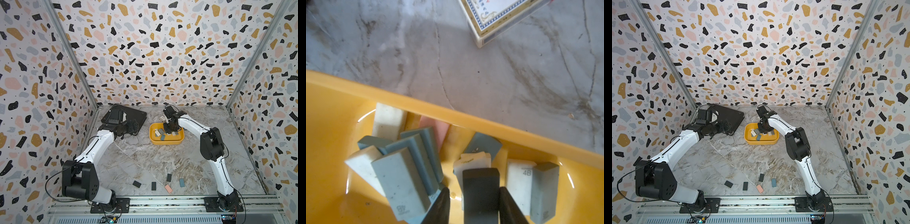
The side offset from the fingertips to the dark grey rectangular rubber block at column 480, row 202 works out to 3 millimeters to the right.
